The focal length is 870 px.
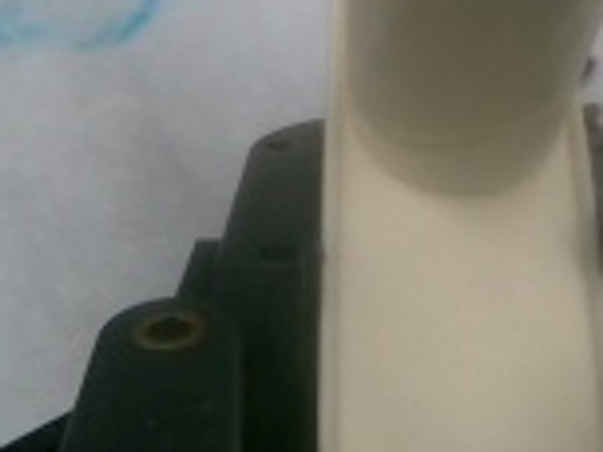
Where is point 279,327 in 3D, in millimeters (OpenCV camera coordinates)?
(-2, 9, 81)

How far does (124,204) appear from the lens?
193 millimetres

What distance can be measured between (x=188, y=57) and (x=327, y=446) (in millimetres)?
148

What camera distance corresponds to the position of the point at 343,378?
3.25 inches

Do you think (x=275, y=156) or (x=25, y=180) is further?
(x=25, y=180)

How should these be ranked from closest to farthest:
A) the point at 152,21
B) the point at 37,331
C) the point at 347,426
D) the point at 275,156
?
the point at 347,426
the point at 275,156
the point at 37,331
the point at 152,21

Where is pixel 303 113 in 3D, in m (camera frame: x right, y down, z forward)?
(0.001, -0.027, 0.202)

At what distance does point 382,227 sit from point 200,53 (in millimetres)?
132

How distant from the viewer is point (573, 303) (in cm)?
8.4

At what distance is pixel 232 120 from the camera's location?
0.202 metres

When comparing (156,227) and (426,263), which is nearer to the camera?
(426,263)

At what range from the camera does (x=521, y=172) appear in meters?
0.092

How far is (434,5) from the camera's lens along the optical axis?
7.6cm

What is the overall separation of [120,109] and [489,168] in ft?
0.428

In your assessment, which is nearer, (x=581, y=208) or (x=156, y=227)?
(x=581, y=208)

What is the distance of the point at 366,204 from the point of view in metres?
0.093

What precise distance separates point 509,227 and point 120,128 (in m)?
0.131

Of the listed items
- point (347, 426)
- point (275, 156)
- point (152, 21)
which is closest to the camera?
point (347, 426)

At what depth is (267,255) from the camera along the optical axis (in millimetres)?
84

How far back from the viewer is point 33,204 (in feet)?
0.637

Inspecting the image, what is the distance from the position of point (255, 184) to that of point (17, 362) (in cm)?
10.2

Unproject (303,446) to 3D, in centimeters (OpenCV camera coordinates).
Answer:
(0.0, 2.0, 8.1)

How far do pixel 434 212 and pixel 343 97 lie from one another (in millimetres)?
19
